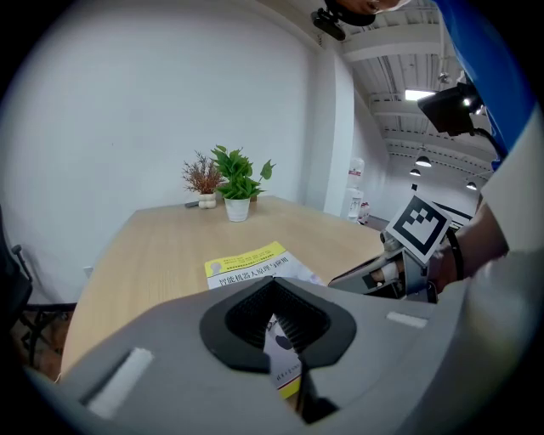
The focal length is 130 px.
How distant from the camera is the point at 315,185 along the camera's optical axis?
1.36 metres

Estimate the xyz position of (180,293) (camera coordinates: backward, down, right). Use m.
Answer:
(-0.183, 0.144, -0.163)

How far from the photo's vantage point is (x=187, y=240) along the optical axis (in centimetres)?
35.2

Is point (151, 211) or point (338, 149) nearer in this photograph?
point (151, 211)

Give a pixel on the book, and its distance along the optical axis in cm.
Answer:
[246, 265], 26.0 cm

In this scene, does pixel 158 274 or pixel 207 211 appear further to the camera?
pixel 207 211

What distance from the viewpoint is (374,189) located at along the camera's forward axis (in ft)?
11.09

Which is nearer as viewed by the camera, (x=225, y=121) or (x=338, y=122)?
(x=225, y=121)

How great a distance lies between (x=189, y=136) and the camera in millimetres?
632

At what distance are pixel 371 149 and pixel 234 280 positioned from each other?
4.00m

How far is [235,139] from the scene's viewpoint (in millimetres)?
810

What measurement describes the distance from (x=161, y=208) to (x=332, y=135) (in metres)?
1.57

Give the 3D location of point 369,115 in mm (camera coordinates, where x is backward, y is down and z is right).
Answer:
(-2107, -2333, 2328)

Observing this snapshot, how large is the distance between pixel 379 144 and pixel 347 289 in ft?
15.77

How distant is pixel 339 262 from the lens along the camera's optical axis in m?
0.31

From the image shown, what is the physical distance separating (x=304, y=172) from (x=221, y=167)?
110.6 cm

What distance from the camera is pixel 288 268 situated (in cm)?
25.6

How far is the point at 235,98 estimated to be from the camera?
0.69 meters
